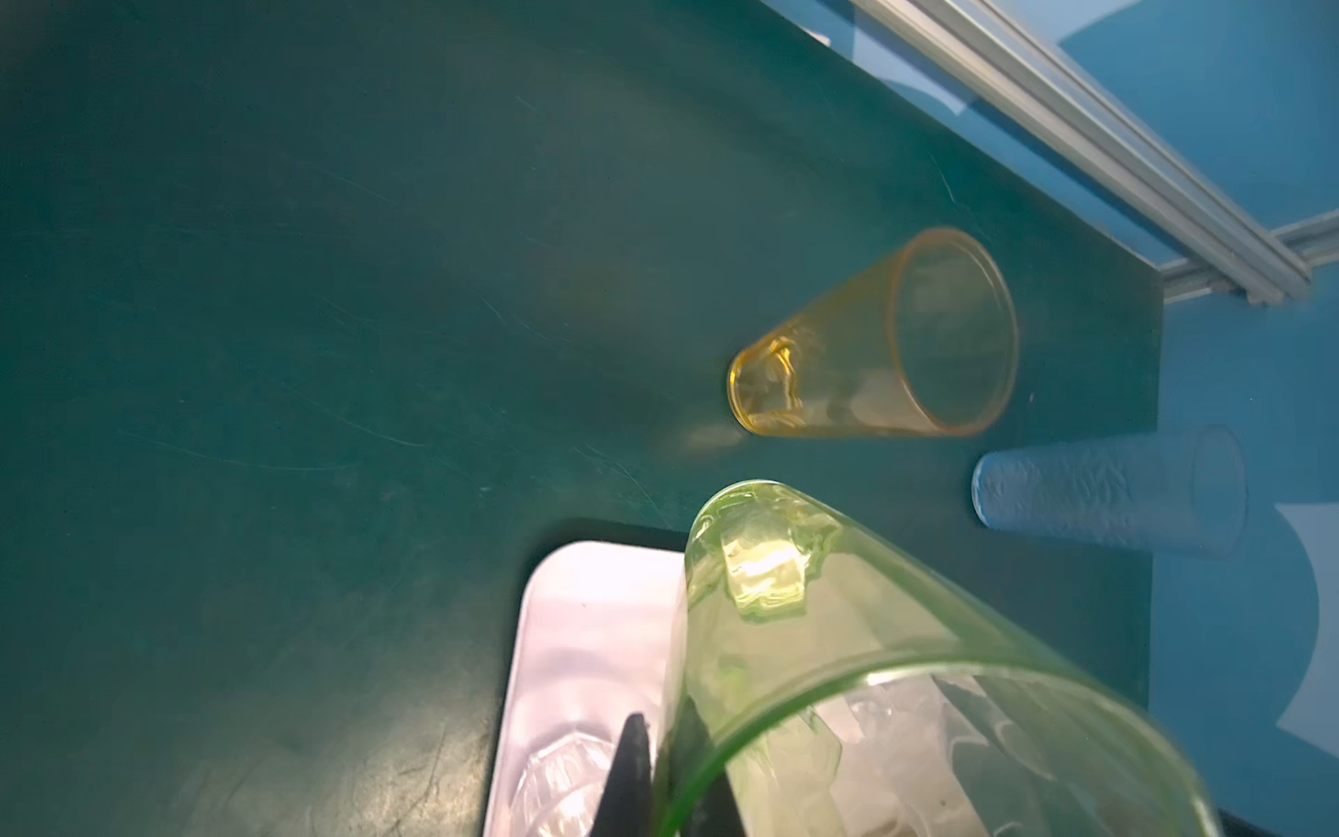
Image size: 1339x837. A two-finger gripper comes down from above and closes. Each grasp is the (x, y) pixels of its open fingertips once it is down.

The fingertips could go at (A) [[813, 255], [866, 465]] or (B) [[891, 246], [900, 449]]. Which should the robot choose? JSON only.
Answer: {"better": "B", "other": "slips"}

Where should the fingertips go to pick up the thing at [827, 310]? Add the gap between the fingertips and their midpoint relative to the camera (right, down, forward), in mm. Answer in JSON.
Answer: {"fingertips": [[878, 246], [914, 447]], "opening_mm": 90, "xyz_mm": [111, -42, 221]}

